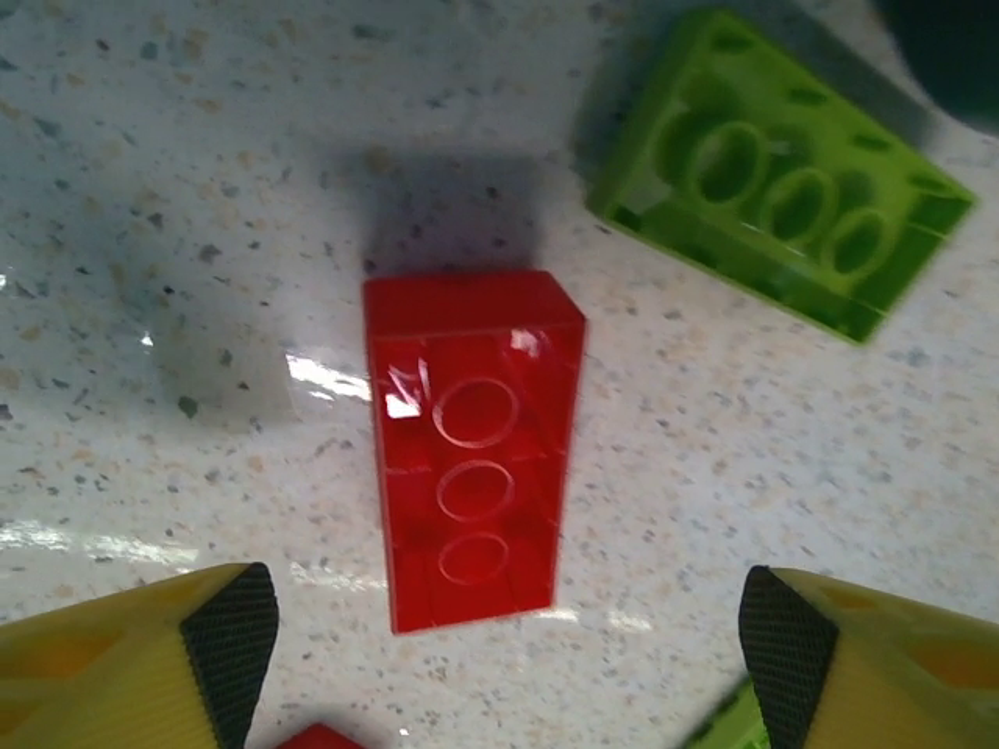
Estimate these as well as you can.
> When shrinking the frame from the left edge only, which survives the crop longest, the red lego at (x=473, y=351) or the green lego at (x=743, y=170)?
The green lego
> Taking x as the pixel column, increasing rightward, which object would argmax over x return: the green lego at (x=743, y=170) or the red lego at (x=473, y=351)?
The green lego
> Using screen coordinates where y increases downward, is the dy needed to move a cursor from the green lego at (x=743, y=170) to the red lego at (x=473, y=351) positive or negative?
Positive
